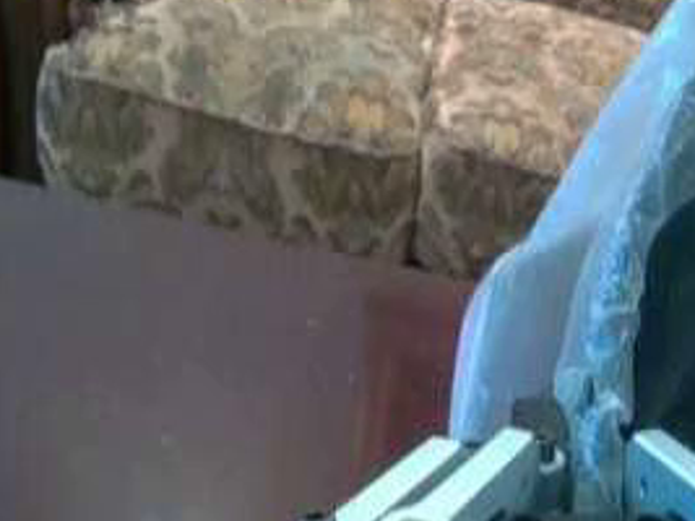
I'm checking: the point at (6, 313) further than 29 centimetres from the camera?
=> yes
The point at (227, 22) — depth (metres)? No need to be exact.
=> It's about 1.28 metres away.
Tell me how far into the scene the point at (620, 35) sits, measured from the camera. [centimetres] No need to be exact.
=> Close to 152 centimetres.
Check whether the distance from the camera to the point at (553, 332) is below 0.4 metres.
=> yes
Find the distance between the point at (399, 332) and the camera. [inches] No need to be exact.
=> About 30 inches from the camera.
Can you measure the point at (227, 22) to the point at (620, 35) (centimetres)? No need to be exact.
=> approx 73 centimetres
